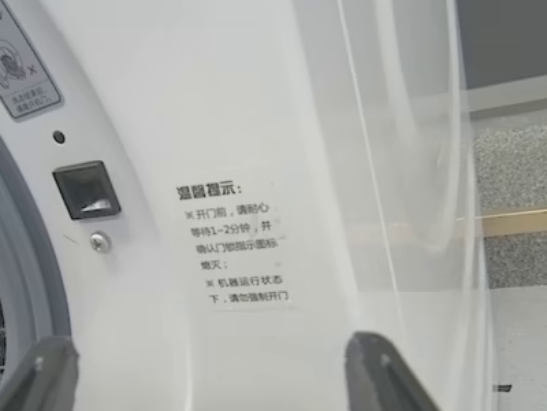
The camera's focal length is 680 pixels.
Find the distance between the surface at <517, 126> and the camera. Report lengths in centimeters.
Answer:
108.5 cm
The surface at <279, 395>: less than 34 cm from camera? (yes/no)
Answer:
Yes
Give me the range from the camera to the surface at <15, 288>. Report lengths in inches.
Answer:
11.4 in
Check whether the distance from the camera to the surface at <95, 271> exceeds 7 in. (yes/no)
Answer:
Yes
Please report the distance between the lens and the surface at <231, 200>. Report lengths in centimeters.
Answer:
22.3 cm
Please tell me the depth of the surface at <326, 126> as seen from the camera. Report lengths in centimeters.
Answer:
21.1 cm
